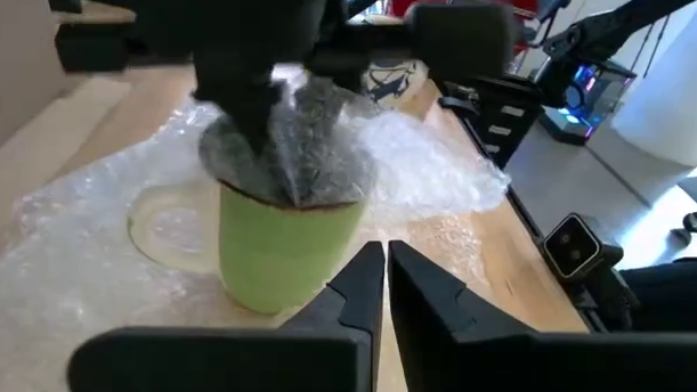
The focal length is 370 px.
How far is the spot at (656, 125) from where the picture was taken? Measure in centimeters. approx. 255.3 centimeters
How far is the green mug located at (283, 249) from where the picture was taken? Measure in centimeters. approx. 16.7 centimeters
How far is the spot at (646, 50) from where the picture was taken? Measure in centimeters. approx. 260.6 centimeters
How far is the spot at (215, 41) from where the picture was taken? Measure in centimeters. approx. 10.7 centimeters
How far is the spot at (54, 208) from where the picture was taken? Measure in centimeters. approx. 25.2 centimeters
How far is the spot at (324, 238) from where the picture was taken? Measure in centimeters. approx. 16.8 centimeters
